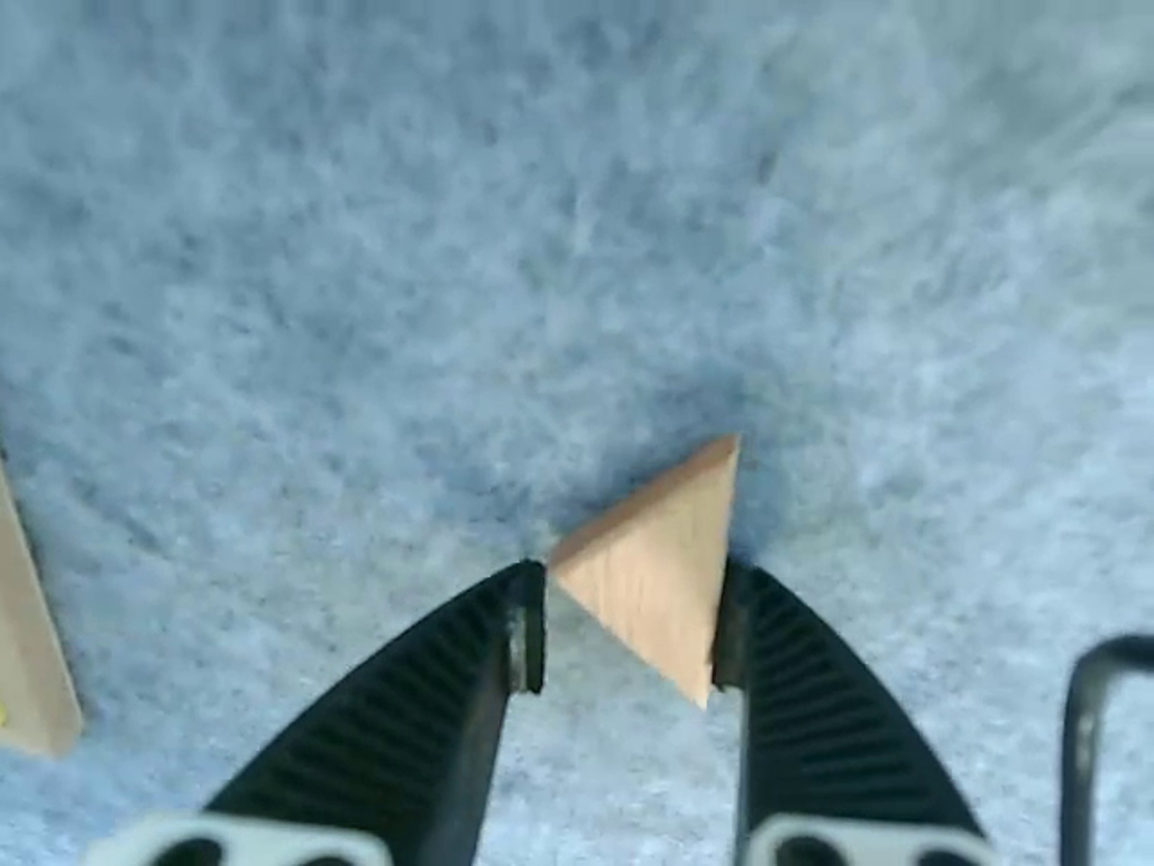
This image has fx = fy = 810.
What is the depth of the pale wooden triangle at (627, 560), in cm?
11.2
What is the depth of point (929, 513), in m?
0.106
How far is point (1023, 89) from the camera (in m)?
0.074
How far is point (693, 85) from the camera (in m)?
0.078
